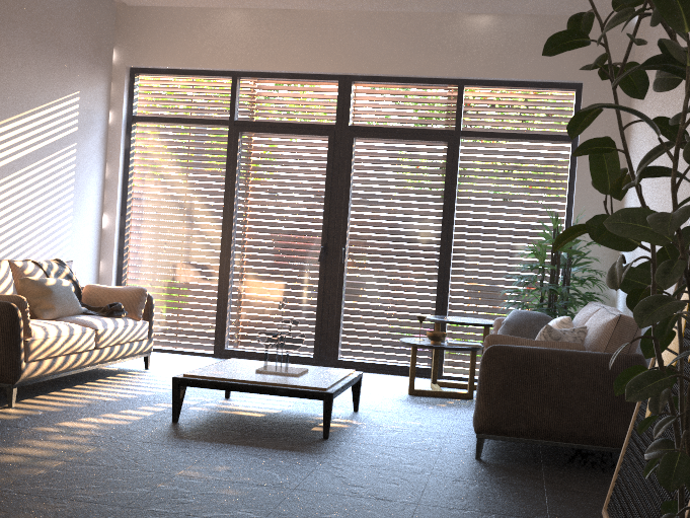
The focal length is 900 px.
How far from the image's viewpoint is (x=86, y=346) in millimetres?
6731

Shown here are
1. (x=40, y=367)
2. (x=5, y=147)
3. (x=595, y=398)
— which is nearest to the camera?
(x=595, y=398)

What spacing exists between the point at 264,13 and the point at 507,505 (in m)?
6.12

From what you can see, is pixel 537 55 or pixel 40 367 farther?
pixel 537 55

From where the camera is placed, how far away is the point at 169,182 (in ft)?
30.6

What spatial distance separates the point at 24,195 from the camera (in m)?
7.79

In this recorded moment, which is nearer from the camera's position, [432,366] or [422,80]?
[432,366]

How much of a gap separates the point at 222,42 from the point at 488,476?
18.8 feet

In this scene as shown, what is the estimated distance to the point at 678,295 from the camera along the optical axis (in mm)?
2818

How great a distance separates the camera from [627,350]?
5.16m

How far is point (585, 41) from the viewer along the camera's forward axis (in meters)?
3.02

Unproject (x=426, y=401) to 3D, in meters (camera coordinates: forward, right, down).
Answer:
(7.24, 0.66, 1.16)

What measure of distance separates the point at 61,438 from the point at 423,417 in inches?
104

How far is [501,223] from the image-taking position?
868 cm

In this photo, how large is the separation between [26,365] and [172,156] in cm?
383

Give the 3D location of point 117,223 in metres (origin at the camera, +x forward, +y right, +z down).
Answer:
(9.27, -2.35, -0.36)

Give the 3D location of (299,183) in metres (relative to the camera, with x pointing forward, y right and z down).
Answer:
(9.07, -0.46, -0.75)

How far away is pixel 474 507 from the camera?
4207 mm

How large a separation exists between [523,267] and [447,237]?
1.30m

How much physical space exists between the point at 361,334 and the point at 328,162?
173cm

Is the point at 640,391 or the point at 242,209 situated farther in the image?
the point at 242,209

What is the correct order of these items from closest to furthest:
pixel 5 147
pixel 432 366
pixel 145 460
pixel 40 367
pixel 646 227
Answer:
pixel 646 227 < pixel 145 460 < pixel 40 367 < pixel 5 147 < pixel 432 366

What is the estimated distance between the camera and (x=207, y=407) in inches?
249
